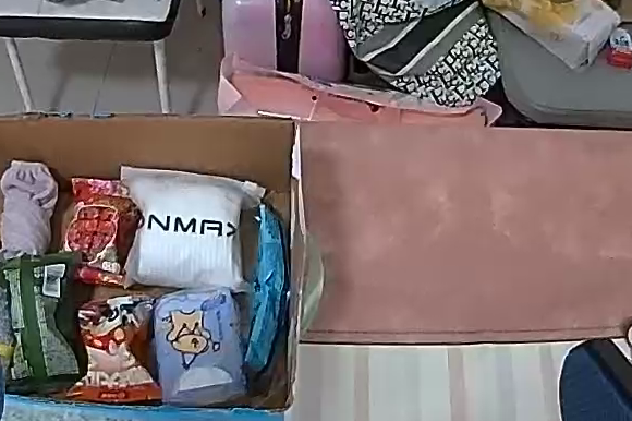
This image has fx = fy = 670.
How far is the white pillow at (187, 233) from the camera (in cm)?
59.9
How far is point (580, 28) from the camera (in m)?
1.14
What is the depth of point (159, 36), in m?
1.30
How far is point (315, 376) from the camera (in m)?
0.55
